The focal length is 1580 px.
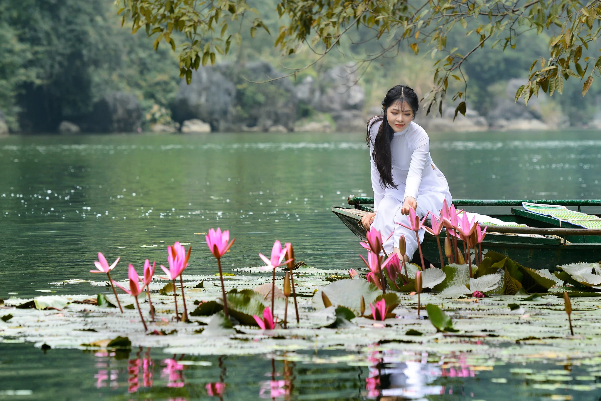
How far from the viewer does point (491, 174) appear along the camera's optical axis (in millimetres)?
43375

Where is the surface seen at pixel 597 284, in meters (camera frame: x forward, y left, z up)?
(10.84, -2.03, -0.58)

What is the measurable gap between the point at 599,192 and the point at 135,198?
9704mm

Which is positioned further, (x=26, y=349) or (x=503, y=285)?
(x=503, y=285)

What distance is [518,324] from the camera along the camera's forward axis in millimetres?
8562

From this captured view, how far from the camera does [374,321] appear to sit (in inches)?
343

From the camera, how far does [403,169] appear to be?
507 inches

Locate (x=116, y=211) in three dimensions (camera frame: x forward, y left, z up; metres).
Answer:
(24.95, 2.89, -0.17)

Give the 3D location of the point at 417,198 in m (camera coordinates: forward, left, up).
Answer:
(12.66, -0.94, 0.02)

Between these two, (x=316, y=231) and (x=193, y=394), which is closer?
(x=193, y=394)

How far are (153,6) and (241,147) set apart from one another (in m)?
63.0

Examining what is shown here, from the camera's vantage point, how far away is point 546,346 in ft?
25.2

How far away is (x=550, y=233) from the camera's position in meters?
12.1

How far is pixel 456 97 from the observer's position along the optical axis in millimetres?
13289

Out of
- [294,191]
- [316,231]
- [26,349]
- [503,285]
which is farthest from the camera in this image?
[294,191]

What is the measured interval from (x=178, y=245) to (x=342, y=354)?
117 cm

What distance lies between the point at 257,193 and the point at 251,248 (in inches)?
567

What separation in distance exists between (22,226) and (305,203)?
25.5 ft

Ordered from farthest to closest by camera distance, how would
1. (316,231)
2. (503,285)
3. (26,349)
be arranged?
(316,231) → (503,285) → (26,349)

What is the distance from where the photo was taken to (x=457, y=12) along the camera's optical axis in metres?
14.4

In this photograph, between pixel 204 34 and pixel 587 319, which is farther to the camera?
pixel 204 34

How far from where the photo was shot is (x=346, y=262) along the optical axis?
15187 millimetres

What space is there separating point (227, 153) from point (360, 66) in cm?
5002
